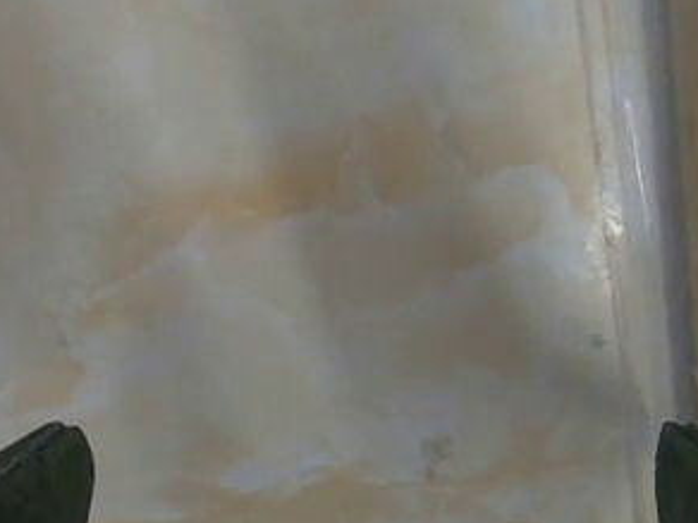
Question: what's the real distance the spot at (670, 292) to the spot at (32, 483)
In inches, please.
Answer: 3.6 inches

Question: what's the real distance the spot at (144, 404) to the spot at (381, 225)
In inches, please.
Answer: 1.9 inches

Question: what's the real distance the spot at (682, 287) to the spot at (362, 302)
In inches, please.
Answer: 1.8 inches

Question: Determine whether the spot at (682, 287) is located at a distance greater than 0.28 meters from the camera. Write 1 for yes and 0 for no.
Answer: 0

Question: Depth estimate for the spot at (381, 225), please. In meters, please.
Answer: 0.151 meters

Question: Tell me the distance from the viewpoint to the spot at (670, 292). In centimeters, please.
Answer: 14.8 centimeters

